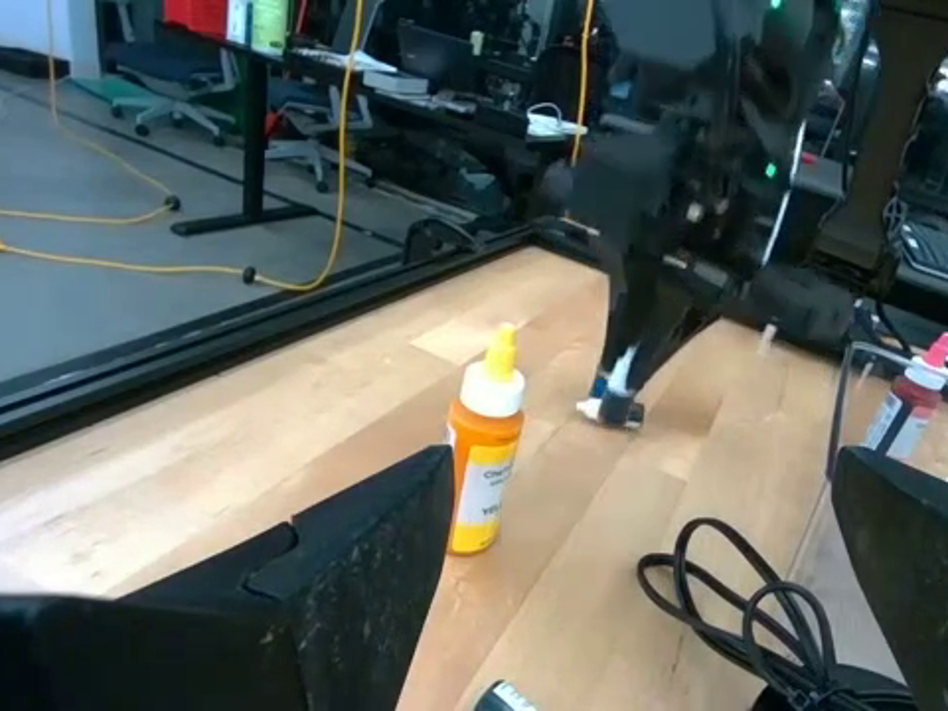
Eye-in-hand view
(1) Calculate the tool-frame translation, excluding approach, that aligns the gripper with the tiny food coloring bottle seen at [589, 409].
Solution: 2 mm right / 141 mm down
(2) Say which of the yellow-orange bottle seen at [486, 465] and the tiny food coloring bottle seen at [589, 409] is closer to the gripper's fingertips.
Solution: the yellow-orange bottle
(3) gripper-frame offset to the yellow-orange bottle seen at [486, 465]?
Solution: 50 mm left / 92 mm down / 169 mm forward
